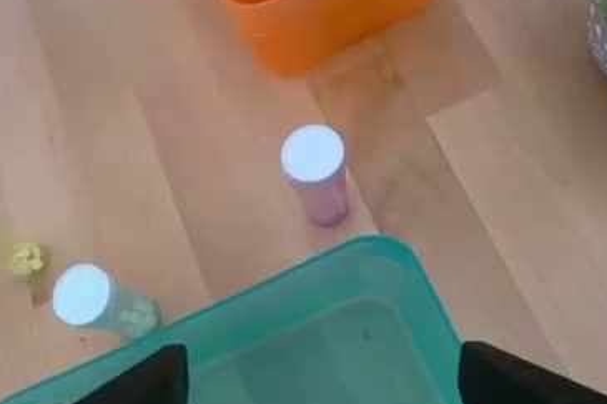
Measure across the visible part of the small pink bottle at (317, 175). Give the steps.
True size ≈ 2.4 cm
Edge pixels: (287, 178), (344, 174)
Size in the image = √((344 − 287)² + (178 − 174)²) = 57 px
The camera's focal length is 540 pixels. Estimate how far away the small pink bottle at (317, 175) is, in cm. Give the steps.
Depth = focal length × true size ÷ size in the image = 540 × 2.4 ÷ 57 = 22.7 cm
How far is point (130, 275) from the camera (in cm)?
29.3
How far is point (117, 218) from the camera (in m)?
0.30
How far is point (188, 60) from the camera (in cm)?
32.4
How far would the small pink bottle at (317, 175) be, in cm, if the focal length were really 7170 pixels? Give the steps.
Depth = focal length × true size ÷ size in the image = 7170 × 2.4 ÷ 57 = 301.9 cm
